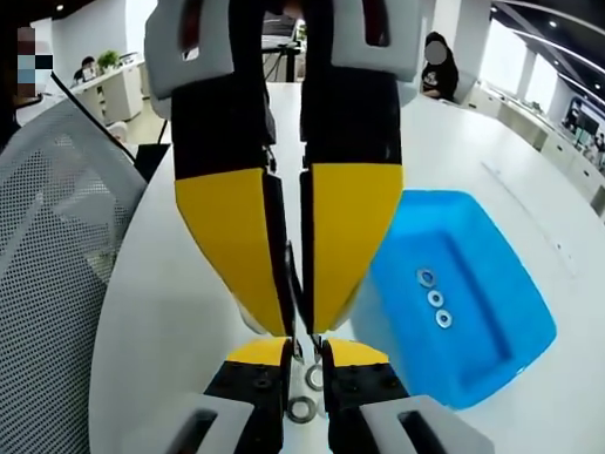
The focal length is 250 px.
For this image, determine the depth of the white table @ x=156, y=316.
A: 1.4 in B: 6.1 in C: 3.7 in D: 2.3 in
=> B
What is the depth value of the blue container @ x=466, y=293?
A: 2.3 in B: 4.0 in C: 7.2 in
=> C
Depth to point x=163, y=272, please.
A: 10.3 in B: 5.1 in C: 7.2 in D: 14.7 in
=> C
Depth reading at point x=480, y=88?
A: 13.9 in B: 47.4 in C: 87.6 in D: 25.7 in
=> C
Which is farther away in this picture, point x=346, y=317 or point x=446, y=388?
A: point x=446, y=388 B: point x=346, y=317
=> A
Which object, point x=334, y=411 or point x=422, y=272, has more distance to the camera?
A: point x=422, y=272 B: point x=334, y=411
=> A
